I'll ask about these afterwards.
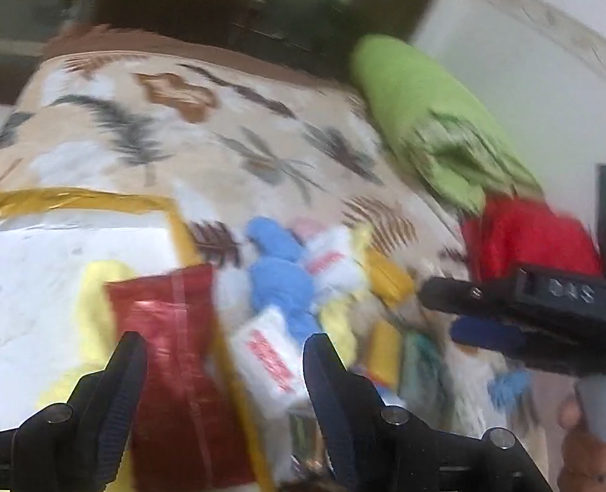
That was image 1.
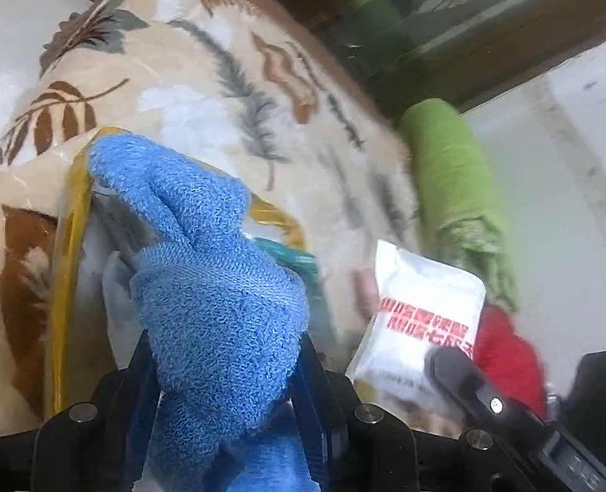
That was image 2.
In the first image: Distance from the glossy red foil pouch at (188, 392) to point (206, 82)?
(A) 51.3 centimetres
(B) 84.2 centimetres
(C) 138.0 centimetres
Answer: (A) 51.3 centimetres
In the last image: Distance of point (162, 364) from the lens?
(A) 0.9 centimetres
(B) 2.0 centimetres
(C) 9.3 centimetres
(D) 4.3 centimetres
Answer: (C) 9.3 centimetres
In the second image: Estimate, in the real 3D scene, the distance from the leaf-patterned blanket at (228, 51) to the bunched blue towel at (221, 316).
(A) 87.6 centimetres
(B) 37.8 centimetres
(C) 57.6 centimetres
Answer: (B) 37.8 centimetres
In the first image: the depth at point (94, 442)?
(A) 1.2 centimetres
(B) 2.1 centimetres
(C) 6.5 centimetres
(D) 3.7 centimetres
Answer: (C) 6.5 centimetres
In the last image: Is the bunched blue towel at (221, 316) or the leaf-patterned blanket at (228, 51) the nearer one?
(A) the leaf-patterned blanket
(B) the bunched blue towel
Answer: (B) the bunched blue towel
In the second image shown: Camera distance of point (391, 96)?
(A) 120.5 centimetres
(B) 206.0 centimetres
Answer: (A) 120.5 centimetres
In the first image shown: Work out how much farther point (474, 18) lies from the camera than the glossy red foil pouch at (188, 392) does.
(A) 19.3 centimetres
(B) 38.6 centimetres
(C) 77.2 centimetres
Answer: (C) 77.2 centimetres
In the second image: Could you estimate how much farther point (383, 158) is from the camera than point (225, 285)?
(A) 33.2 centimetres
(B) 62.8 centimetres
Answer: (B) 62.8 centimetres
